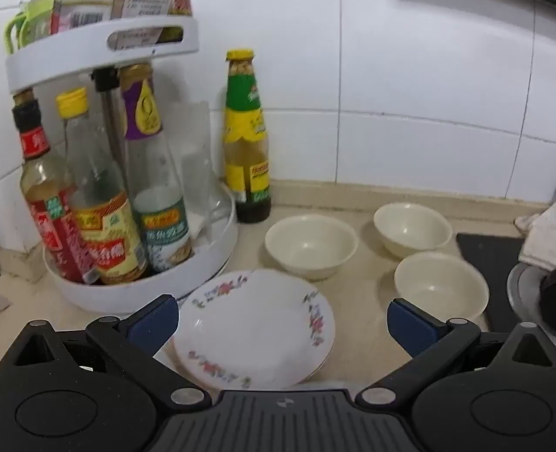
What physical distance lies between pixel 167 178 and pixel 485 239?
1.573 feet

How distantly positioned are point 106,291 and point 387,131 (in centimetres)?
45.8

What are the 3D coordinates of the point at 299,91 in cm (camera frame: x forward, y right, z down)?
(47.4, 3.3, -20.9)

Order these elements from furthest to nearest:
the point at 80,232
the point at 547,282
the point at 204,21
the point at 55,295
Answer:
the point at 204,21 > the point at 55,295 > the point at 547,282 > the point at 80,232

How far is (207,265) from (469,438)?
14.29 inches

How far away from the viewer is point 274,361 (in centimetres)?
30.5

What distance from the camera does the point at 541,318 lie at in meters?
0.29

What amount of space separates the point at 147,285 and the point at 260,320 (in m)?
0.13

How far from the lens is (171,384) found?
0.06 m

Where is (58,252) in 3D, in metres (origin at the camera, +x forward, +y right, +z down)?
(0.304, -0.248, 0.030)

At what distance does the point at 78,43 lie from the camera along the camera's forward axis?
20.9cm

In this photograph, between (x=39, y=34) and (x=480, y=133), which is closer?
(x=39, y=34)

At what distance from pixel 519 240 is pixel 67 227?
0.66 m

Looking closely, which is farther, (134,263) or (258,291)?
(258,291)

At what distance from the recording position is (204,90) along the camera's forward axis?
19.53 inches

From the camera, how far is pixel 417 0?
14.06 inches

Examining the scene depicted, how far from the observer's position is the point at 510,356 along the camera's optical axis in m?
0.07

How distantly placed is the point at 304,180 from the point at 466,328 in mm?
482

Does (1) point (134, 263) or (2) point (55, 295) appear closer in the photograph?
(1) point (134, 263)

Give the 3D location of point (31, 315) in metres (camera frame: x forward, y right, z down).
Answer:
(0.344, -0.347, 0.126)

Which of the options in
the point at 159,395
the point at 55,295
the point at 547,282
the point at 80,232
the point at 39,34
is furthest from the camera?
the point at 55,295

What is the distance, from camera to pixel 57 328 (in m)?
0.33

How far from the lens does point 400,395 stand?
2.33 inches
